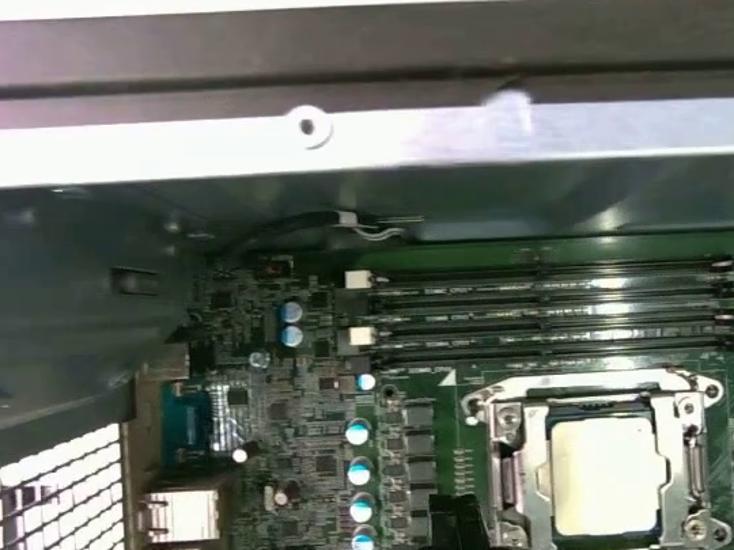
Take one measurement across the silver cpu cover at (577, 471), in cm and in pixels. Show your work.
True size: about 8.2 cm
Endpoints: (491, 476), (705, 464)
Size in pixels = sqrt((705 - 491)^2 + (476 - 464)^2) = 214 px
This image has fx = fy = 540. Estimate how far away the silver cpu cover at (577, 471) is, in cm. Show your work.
Depth = focal length * true size / size in pixels = 540 * 8.2 / 214 = 20.7 cm
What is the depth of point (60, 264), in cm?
10.1
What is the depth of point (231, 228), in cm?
15.5
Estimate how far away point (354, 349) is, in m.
0.201
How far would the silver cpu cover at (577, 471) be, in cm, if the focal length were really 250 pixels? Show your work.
Depth = focal length * true size / size in pixels = 250 * 8.2 / 214 = 9.6 cm
